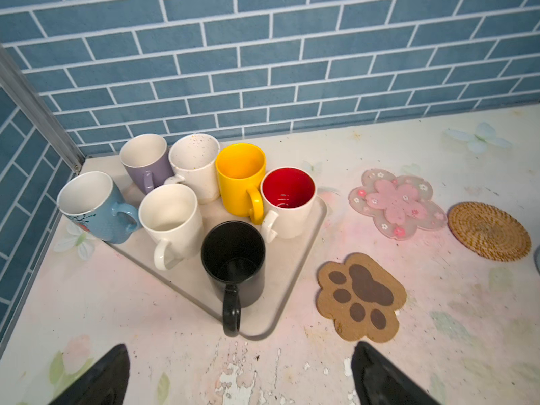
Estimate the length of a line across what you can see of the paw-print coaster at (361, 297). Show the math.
Actual span: about 12.1 cm
Opposite edges: (319, 294), (405, 300)
Apparent span = sqrt((405 - 319)^2 + (300 - 294)^2) = 86 px
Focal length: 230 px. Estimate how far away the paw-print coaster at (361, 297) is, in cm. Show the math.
Distance from the camera = focal length * actual span / apparent span = 230 * 12.1 / 86 = 32.4 cm
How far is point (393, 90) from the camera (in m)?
0.529
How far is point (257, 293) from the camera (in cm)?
31.4
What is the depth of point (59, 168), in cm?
55.4
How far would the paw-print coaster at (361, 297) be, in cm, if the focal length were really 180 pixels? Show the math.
Distance from the camera = focal length * actual span / apparent span = 180 * 12.1 / 86 = 25.3 cm
